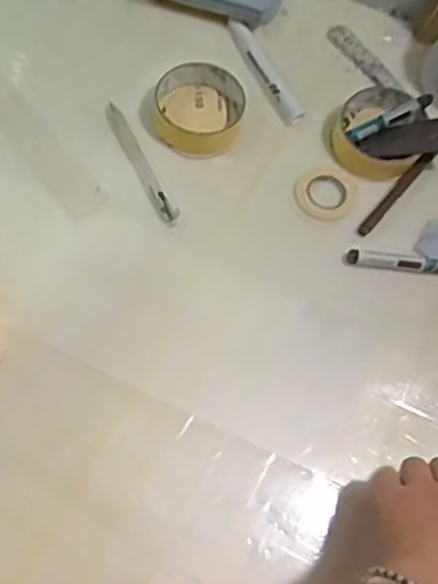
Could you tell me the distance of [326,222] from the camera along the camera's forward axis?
0.603m

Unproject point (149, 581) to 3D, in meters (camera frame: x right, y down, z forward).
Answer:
(-0.050, 0.210, 0.451)

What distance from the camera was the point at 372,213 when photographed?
60.6 centimetres

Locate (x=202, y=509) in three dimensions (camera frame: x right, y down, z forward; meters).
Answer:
(-0.012, 0.163, 0.476)

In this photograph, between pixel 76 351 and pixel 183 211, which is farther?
pixel 183 211

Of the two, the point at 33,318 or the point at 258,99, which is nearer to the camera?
the point at 33,318

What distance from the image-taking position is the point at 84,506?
0.465 metres

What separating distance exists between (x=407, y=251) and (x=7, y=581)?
0.424 meters

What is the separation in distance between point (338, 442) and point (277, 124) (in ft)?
0.988

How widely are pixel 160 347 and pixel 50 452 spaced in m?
0.119

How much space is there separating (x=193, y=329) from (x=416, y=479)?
0.201m

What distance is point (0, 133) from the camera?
0.596m

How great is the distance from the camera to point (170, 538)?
466mm

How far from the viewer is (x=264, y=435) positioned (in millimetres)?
518

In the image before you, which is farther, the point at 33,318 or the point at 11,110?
the point at 11,110

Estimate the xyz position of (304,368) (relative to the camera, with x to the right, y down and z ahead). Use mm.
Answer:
(69, 64, 547)

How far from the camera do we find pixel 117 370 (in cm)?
51.1

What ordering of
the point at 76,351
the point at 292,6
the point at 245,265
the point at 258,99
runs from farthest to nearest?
the point at 292,6
the point at 258,99
the point at 245,265
the point at 76,351

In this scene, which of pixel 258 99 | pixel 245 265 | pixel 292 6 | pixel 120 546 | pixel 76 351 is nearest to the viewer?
pixel 120 546

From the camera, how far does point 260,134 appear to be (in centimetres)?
63.3

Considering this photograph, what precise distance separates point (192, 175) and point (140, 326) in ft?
0.498

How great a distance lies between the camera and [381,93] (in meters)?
0.655

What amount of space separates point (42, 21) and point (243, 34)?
19.5cm
